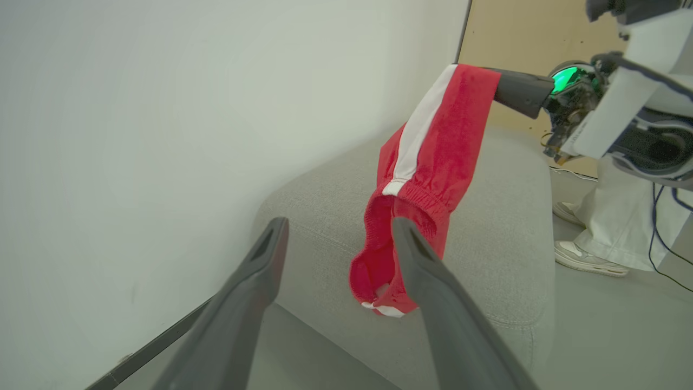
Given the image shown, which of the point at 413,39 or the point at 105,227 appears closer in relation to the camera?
the point at 105,227

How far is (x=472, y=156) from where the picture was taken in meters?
0.230

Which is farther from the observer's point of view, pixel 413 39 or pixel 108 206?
pixel 413 39

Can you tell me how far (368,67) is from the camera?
83.7 centimetres

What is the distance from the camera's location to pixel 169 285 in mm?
547

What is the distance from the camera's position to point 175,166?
46.6 cm

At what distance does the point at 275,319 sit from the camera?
671 mm

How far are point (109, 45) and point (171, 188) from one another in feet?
0.763

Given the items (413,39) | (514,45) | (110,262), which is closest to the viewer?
(110,262)

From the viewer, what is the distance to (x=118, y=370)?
0.506 meters

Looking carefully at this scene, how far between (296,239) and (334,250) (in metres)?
0.080

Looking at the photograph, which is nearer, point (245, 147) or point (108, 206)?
point (108, 206)

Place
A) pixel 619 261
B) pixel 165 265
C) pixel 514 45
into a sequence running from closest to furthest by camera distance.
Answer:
1. pixel 165 265
2. pixel 619 261
3. pixel 514 45

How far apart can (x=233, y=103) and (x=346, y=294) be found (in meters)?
0.420

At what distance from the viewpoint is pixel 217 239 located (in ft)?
2.014

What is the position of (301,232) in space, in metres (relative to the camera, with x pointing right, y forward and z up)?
(-0.083, 0.469, -0.046)

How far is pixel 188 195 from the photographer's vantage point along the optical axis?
0.509 meters

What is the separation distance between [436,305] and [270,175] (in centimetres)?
65.3

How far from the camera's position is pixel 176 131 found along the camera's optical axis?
1.460 ft

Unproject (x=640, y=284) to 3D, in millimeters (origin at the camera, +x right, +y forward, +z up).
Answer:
(1051, 894, -283)

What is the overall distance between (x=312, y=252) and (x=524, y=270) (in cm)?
32.9

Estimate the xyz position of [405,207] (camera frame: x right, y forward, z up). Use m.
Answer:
(0.052, 0.241, -0.002)

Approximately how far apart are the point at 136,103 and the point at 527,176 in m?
0.823
